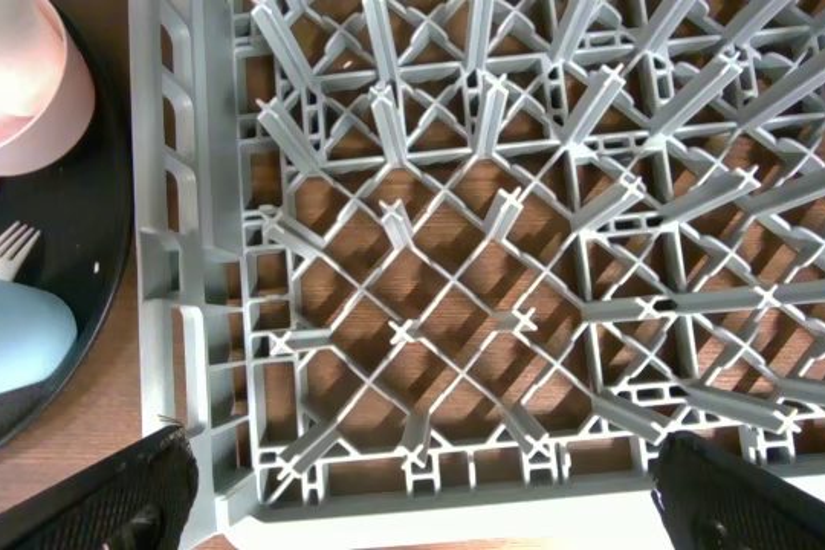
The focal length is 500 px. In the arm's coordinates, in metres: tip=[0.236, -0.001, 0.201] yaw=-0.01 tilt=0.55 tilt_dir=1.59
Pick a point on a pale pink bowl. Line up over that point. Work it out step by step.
Pale pink bowl: at (8, 147)
Spot straight below the gripper: (436, 374)
Offset right in the picture ≈ -0.232 m
Offset up in the picture ≈ 0.125 m
Picture right, in the arm's axes = (cos(yaw), sin(yaw)) = (cos(-0.01), sin(-0.01)) = (1.000, -0.010)
Picture up, in the arm's axes = (-sin(yaw), cos(yaw)) = (0.010, 1.000)
Move = offset right × picture right + offset up × picture up = -0.232 × (1.000, -0.010) + 0.125 × (0.010, 1.000) = (-0.231, 0.127) m
New position = tip + move = (0.236, -0.001) + (-0.231, 0.127) = (0.005, 0.126) m
Length of the move = √((-0.231)² + 0.127²) = 0.264 m
Lined up already (within 0.02 m)? 0.264 ≥ 0.02, so no
